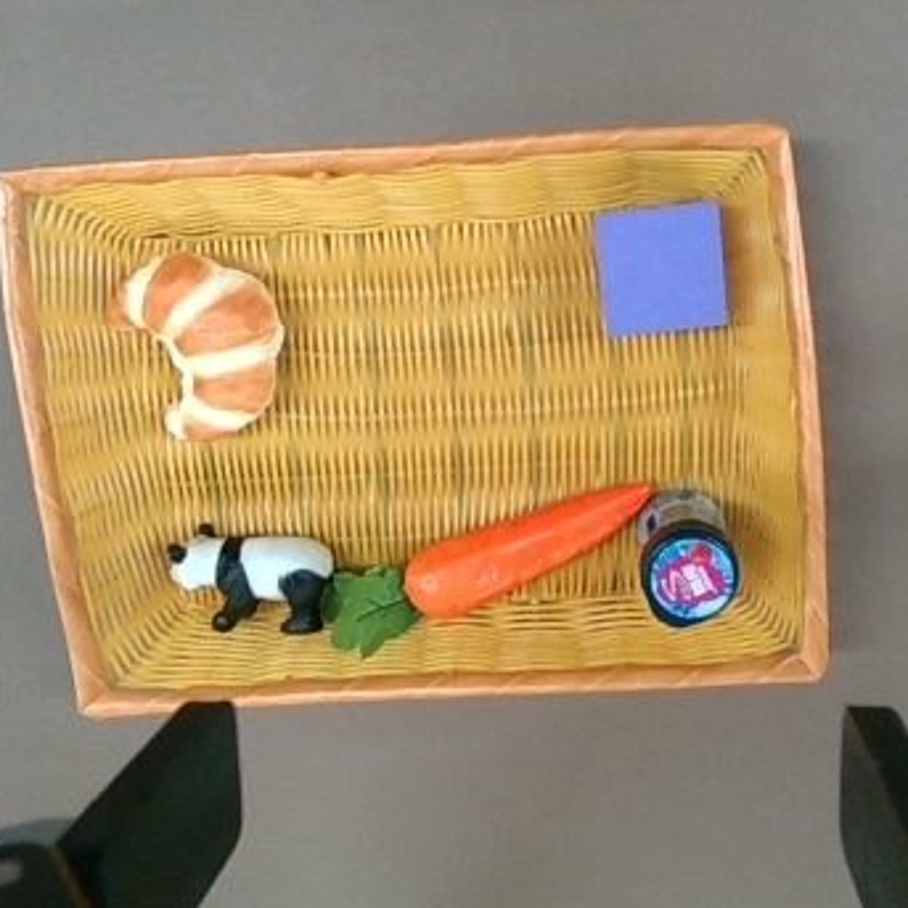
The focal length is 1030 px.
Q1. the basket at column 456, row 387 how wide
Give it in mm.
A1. 277

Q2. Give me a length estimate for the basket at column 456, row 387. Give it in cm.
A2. 39.8

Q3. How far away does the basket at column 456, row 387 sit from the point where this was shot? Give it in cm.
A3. 57.2

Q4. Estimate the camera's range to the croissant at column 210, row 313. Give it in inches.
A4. 20.5

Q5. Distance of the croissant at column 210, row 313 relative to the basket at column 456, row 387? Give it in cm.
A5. 13.4

